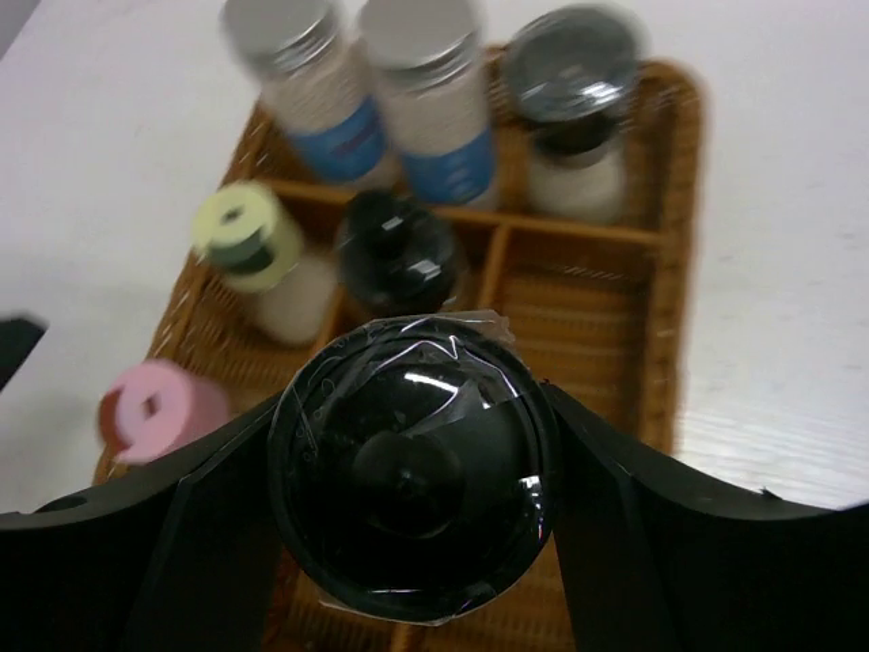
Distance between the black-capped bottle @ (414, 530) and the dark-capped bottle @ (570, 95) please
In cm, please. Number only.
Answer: 21.0
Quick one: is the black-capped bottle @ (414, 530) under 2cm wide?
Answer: nope
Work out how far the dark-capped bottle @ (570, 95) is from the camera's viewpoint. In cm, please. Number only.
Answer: 23.8
